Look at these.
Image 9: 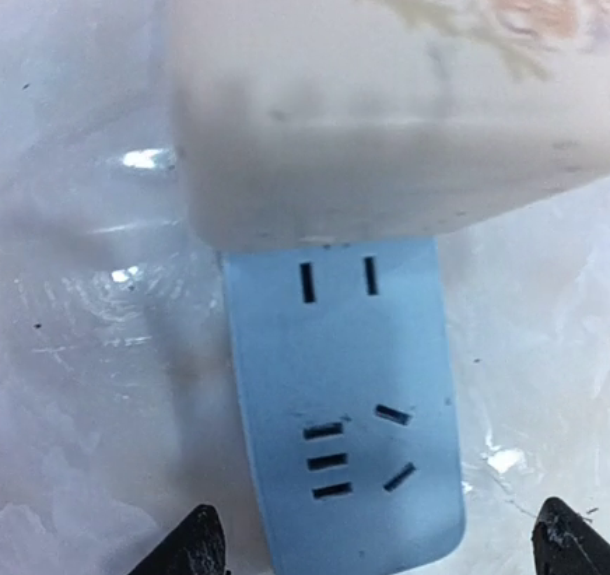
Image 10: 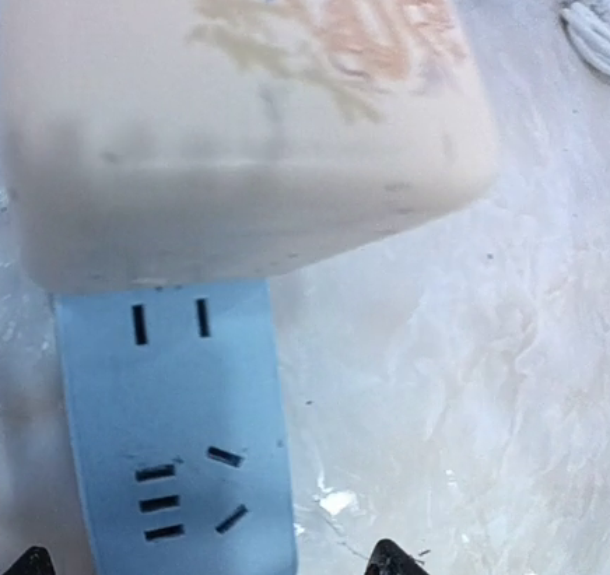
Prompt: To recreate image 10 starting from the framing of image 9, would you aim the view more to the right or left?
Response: right

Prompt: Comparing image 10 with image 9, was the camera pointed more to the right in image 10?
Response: yes

